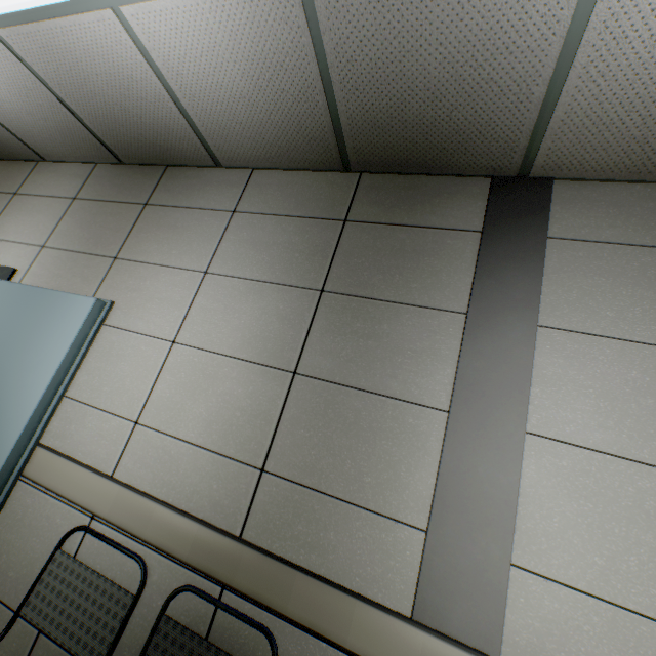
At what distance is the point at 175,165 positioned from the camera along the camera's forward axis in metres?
2.60

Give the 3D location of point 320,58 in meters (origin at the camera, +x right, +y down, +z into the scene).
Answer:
(-0.04, -1.26, 1.54)

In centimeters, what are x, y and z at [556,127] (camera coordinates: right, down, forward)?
(104, -92, 150)

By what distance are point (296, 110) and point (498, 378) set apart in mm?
1735

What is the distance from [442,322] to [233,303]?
1.19 meters

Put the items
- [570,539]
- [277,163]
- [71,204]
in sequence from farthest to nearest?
[71,204], [277,163], [570,539]

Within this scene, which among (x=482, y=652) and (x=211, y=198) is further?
(x=211, y=198)

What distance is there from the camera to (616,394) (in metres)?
1.33

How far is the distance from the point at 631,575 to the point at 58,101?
3993 millimetres

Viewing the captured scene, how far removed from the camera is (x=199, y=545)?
4.78 ft

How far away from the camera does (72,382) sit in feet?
6.72

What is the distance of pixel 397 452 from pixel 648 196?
5.72ft

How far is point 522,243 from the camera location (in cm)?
164

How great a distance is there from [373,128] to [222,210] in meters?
1.14

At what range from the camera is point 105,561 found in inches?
62.4

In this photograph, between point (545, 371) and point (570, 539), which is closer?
point (570, 539)

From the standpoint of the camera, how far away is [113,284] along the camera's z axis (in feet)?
7.50

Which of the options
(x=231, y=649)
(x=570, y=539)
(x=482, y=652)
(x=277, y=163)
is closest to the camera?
(x=482, y=652)

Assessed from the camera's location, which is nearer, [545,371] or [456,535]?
[456,535]

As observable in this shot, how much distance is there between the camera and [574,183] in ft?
5.65

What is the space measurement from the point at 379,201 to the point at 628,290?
1303 mm

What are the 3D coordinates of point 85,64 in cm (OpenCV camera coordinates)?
(-143, -156, 194)

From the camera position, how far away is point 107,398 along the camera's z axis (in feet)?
6.37
